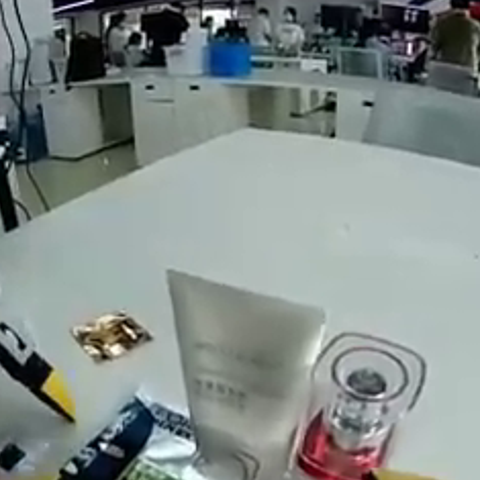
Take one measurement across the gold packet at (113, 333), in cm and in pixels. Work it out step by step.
Real size: about 6.5 cm
Edge pixels: (81, 350), (138, 321)
Apparent size = sqrt((138 - 81)^2 + (350 - 321)^2) = 64 px
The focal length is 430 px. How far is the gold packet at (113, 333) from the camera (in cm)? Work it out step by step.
Distance = focal length * real size / apparent size = 430 * 6.5 / 64 = 43.7 cm
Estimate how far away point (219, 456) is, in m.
0.17
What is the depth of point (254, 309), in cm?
14.4
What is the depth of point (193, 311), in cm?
15.6
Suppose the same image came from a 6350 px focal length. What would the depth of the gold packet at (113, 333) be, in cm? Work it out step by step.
Distance = focal length * real size / apparent size = 6350 * 6.5 / 64 = 644.9 cm
